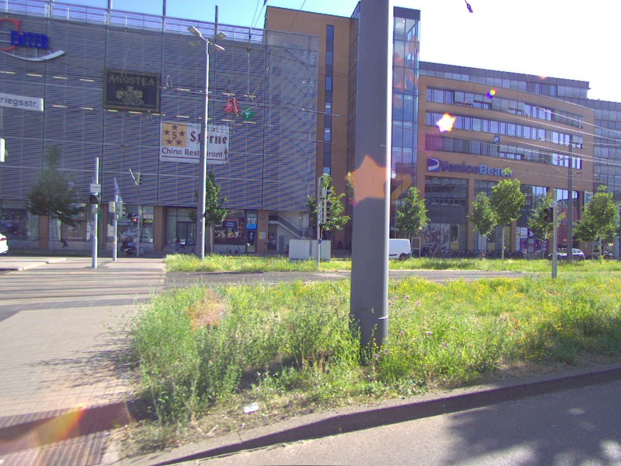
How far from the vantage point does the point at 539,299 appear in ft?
28.5

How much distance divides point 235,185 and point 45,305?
34.6 meters

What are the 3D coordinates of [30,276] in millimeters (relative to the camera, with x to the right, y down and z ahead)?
(-8732, 1294, 11841)

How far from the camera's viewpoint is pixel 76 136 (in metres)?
37.7

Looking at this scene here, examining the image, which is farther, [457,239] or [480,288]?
[457,239]

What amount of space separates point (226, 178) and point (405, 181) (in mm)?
21714

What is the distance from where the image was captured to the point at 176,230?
138 feet

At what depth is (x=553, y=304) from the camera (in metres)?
7.52

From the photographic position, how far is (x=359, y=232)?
4.47 metres

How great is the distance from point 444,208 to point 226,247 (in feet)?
99.8

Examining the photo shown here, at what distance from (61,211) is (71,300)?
2778 centimetres

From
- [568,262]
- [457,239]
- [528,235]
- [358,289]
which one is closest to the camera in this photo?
[358,289]

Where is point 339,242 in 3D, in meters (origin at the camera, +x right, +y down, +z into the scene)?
(3.66, 1.20, 48.31)

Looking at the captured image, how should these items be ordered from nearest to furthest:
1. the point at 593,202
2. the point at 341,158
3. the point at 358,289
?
the point at 358,289 < the point at 593,202 < the point at 341,158

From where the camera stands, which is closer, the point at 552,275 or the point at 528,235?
the point at 552,275

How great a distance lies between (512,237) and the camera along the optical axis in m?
55.9

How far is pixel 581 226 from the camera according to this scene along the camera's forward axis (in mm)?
51298

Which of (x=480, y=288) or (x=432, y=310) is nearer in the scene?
(x=432, y=310)

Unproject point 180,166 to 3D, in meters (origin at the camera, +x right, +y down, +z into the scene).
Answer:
(-13.45, -6.61, 39.51)

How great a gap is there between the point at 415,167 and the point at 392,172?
18.9 feet

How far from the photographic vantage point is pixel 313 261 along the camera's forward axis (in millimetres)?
18710

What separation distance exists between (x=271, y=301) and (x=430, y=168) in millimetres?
48077

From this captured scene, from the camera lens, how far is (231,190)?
133 feet
